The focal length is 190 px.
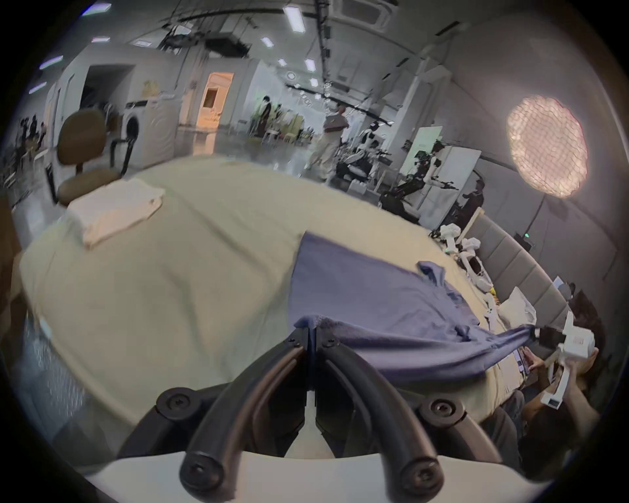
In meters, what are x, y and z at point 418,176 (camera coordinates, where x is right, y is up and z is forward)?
(1.614, 1.170, 2.447)

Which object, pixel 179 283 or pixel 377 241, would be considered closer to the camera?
pixel 179 283

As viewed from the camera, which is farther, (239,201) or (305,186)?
(305,186)

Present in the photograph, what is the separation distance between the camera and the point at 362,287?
15.86 inches

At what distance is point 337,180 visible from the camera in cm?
367.3

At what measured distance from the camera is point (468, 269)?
80.6 cm

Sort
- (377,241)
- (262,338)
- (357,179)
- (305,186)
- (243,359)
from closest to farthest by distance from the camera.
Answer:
(243,359) → (262,338) → (377,241) → (305,186) → (357,179)

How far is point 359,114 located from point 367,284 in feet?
24.819

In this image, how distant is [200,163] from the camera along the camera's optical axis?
708mm

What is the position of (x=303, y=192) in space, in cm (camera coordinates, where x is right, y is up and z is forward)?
(-5.1, 26.6, 79.7)

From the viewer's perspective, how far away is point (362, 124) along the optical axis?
225.72 inches

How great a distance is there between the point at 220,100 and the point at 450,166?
6972 millimetres

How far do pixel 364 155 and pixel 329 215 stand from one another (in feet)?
11.990

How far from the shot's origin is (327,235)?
1.791 ft

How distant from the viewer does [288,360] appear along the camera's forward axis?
76 millimetres

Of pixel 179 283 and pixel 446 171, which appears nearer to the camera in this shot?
pixel 179 283

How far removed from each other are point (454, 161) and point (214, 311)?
12.500ft

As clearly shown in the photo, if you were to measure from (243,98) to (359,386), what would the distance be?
711.2cm

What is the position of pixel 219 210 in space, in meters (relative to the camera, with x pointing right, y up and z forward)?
(-0.258, 0.112, 0.449)

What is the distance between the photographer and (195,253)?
1.018 feet

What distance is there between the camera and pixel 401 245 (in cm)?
72.8

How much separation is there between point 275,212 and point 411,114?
642.5 centimetres

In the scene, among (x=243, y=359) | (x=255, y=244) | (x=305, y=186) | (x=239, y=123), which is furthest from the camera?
(x=239, y=123)
